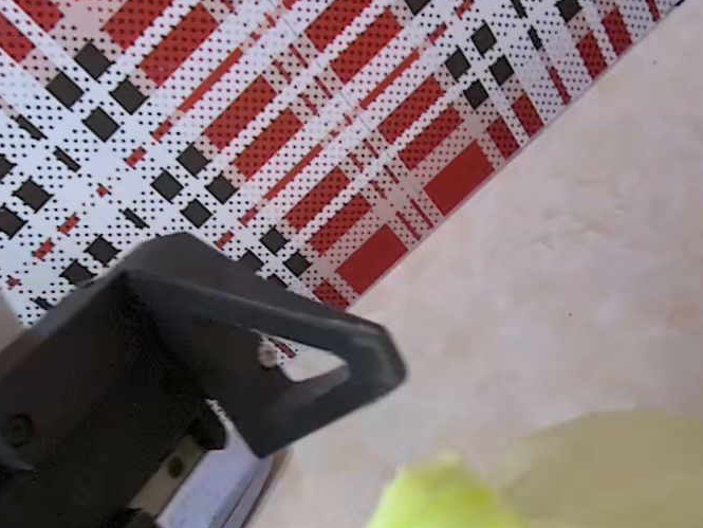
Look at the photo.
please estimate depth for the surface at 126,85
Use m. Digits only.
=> 0.596
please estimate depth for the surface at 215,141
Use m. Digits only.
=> 0.636
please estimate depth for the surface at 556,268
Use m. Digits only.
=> 0.520
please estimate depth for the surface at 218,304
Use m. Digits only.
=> 0.191
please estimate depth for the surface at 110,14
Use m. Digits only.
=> 0.572
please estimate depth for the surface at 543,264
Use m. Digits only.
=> 0.532
